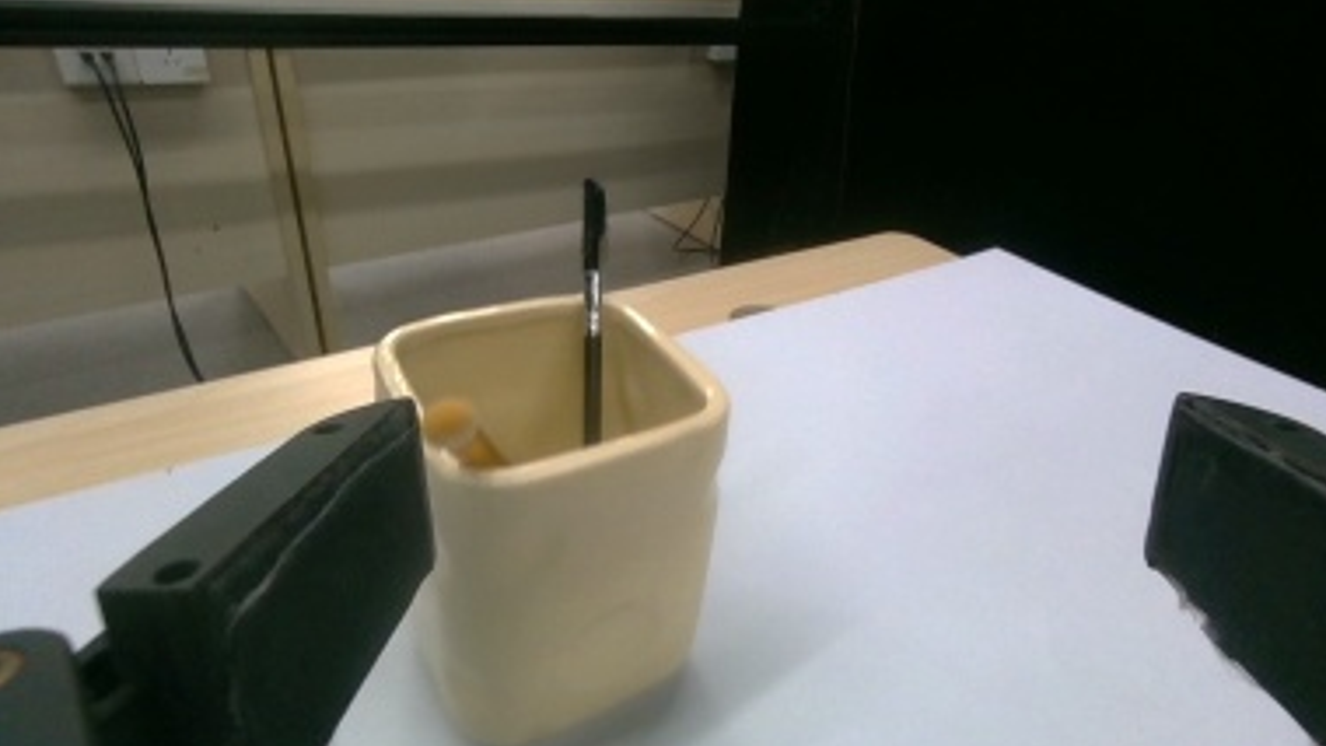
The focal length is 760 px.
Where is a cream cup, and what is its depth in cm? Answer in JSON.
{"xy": [565, 516], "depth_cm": 18.2}
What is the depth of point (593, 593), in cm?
20.3
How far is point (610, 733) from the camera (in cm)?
23.8
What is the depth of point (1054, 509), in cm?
35.9
